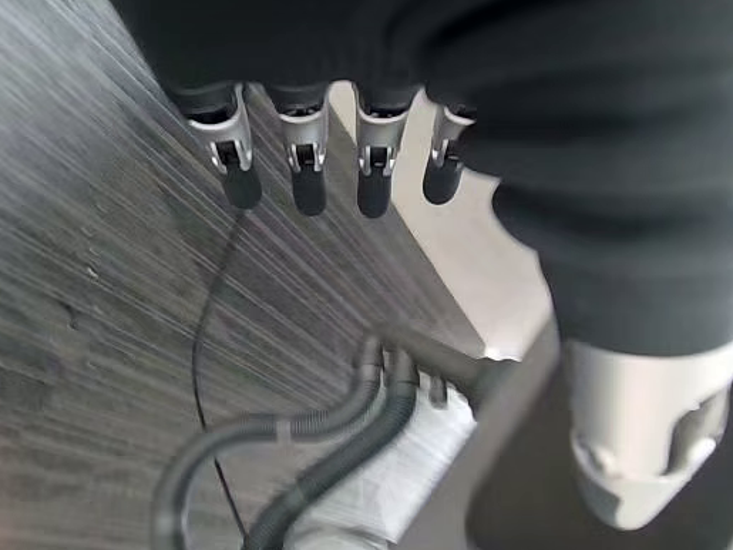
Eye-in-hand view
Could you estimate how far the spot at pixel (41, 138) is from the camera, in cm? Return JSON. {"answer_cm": 58.1}
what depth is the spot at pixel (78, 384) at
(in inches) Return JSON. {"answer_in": 26.5}
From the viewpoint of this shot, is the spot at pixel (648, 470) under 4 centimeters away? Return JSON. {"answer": false}
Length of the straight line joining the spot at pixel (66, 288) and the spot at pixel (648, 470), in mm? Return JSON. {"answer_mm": 733}
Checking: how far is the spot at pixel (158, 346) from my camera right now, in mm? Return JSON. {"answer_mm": 736}
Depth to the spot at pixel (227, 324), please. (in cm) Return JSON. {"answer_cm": 80.5}
